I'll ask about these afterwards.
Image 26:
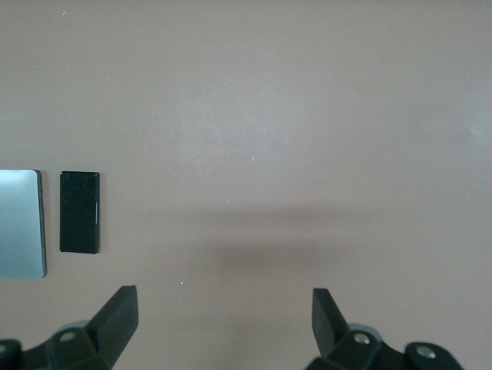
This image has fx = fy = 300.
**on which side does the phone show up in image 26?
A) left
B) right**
A) left

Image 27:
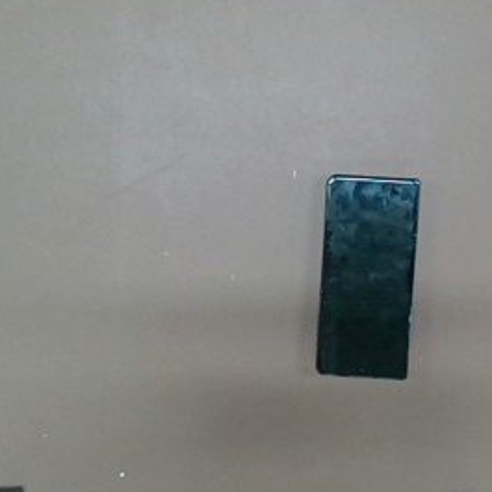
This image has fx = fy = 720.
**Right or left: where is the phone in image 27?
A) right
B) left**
A) right

